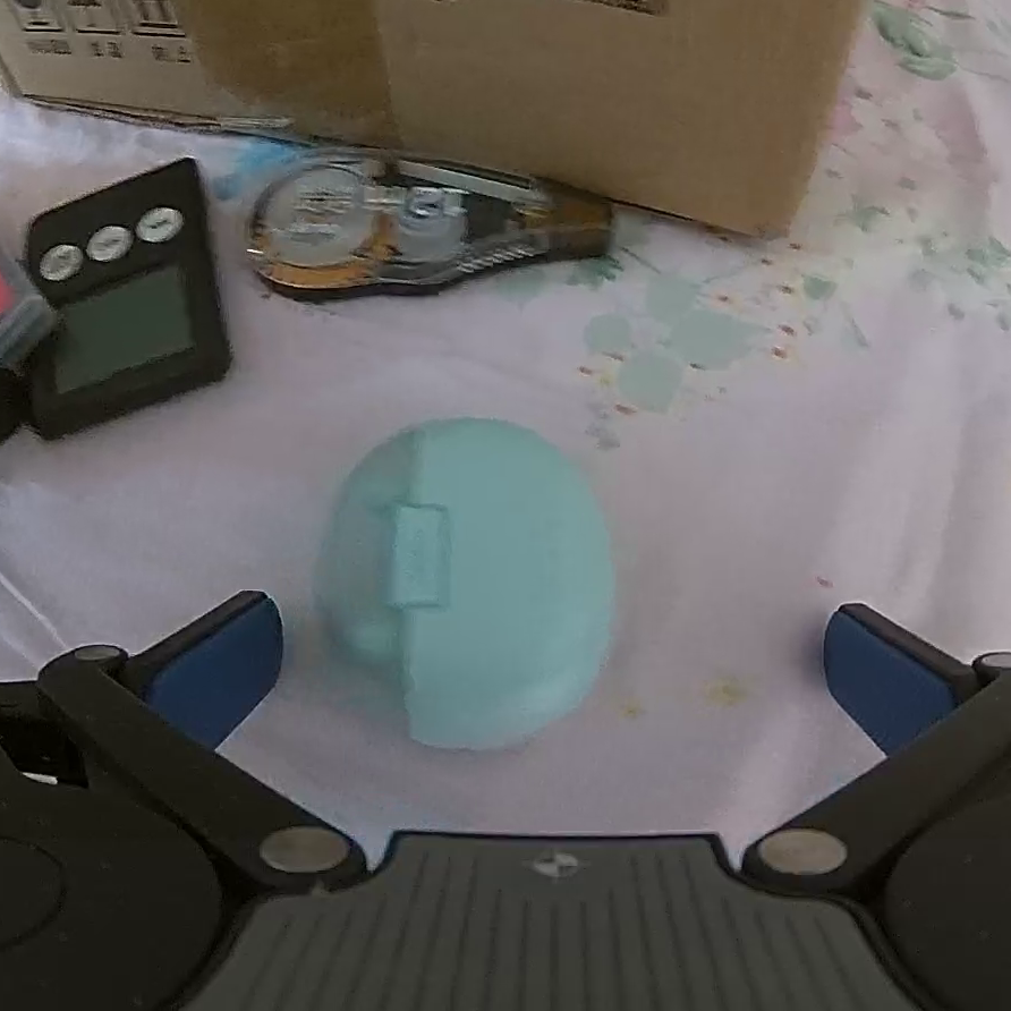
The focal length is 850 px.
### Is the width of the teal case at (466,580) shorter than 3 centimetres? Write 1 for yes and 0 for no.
0

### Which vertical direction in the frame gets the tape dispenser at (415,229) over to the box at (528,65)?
Up

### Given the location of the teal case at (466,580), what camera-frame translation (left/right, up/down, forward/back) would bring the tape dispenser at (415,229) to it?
Right by 1.7 centimetres, down by 6.7 centimetres and back by 5.0 centimetres

